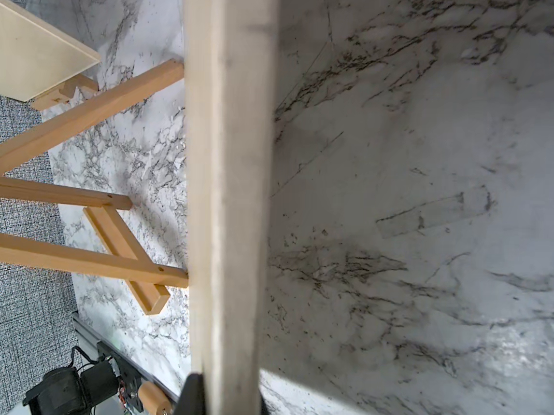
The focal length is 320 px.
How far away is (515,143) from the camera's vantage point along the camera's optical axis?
166 mm

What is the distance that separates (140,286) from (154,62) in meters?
0.233

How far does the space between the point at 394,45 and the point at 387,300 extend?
139 mm

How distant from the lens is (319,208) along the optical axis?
0.236m

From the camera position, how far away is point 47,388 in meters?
0.493

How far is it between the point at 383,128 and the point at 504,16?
65mm

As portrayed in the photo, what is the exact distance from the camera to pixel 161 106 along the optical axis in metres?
0.345

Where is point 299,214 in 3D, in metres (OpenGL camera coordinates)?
(0.015, -0.005, -0.247)

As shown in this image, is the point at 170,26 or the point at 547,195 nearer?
the point at 547,195

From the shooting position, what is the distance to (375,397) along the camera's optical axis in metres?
0.232

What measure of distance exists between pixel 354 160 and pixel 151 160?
0.260 m

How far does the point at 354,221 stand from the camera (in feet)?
0.723

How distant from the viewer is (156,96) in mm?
347

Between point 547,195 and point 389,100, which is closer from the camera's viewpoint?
point 547,195

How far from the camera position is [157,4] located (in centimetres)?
32.0

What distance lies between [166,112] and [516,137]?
29.3 centimetres

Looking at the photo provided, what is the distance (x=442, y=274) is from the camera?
0.194 metres

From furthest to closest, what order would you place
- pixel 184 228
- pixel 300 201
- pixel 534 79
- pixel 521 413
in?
pixel 184 228
pixel 300 201
pixel 521 413
pixel 534 79

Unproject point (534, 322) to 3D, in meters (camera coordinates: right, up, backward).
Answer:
(0.118, -0.050, -0.173)

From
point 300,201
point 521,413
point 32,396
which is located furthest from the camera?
point 32,396

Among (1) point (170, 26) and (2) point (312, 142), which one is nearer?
(2) point (312, 142)

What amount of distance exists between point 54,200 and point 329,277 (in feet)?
0.997

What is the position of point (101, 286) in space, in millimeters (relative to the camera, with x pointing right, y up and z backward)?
(-340, -143, -579)
